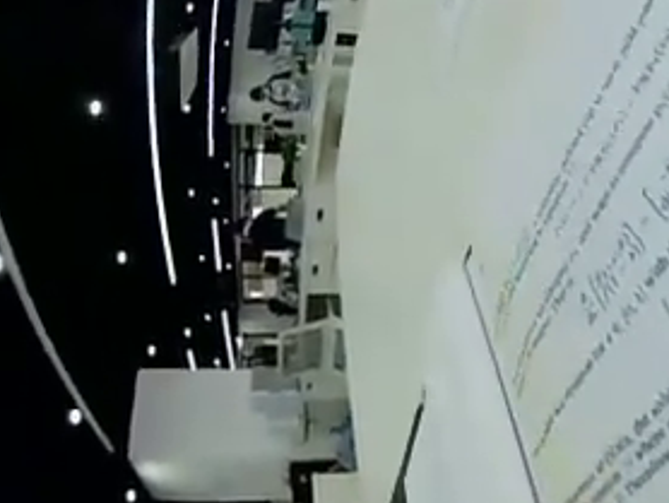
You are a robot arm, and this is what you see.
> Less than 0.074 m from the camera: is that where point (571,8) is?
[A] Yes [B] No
B
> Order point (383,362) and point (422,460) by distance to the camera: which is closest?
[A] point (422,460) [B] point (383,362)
A
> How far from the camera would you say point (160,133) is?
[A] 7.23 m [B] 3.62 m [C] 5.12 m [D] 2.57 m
C
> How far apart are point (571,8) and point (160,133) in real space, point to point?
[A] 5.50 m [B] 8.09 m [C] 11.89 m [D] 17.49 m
A
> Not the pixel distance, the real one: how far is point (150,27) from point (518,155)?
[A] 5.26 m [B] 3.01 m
A
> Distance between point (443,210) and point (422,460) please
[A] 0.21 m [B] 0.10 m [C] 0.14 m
C
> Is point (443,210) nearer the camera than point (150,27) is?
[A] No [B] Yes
B
